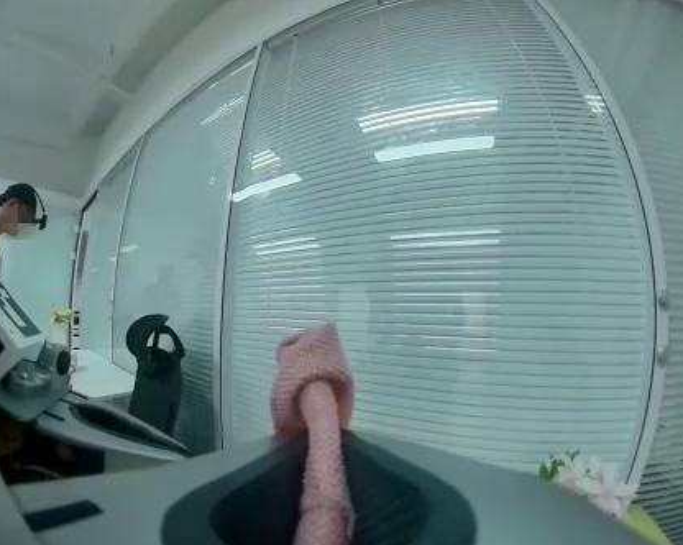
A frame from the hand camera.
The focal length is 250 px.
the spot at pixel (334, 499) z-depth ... 2.6 in
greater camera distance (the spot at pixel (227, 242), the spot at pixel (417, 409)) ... the spot at pixel (227, 242)
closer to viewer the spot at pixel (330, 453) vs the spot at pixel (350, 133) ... the spot at pixel (330, 453)
